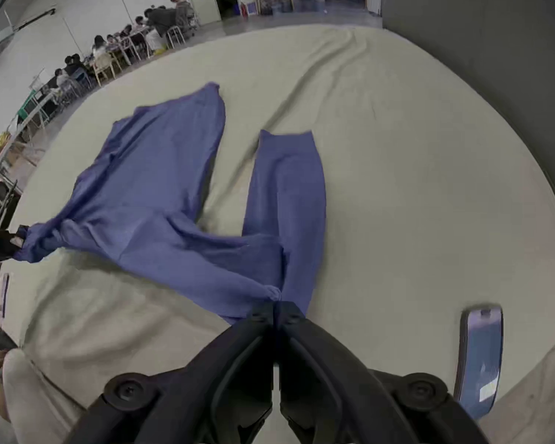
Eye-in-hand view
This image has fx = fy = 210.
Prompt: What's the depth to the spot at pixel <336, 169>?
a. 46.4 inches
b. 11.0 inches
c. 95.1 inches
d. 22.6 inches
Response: b

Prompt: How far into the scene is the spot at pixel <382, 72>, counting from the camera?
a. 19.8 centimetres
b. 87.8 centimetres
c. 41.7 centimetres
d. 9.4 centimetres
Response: c

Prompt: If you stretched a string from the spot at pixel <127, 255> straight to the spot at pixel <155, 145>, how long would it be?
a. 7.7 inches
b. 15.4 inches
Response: a

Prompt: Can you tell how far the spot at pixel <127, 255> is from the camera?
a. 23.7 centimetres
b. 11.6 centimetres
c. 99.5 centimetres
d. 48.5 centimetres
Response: a

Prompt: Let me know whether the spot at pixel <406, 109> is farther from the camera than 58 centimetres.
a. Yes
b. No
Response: b

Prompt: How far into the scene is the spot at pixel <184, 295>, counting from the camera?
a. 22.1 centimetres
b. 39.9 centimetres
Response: a

